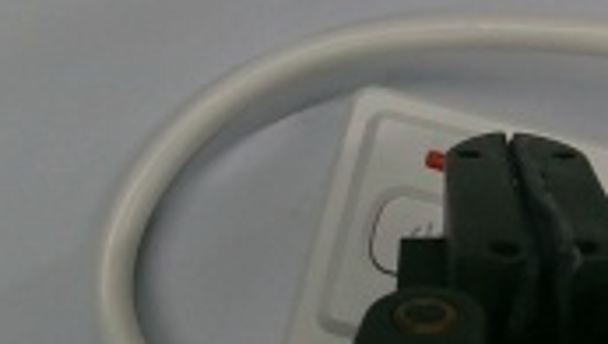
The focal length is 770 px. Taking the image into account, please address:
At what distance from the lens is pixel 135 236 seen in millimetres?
151

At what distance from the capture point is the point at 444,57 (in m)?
0.160

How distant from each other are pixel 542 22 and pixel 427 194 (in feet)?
0.138

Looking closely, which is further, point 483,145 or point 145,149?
point 145,149

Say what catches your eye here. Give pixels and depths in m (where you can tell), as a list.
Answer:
- round-cornered switch (402, 233)
- small red light (427, 156): 0.129 m
- cord (240, 103)

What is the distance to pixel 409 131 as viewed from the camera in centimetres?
13.0

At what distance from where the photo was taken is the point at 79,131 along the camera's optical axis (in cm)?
16.5

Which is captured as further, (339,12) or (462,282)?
(339,12)

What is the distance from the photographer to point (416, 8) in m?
0.163

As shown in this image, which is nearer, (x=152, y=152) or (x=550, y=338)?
(x=550, y=338)

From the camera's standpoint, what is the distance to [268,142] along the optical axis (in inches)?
6.31

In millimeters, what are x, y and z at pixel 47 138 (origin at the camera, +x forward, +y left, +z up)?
(165, 50, 6)

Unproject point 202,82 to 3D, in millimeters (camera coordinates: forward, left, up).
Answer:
(164, 20, 18)

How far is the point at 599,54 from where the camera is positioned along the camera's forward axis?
0.449 ft

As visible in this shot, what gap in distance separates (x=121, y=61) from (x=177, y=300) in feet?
0.166

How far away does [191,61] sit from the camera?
0.166 m

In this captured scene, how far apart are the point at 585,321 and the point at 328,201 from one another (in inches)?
2.48

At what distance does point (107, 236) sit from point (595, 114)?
100 mm
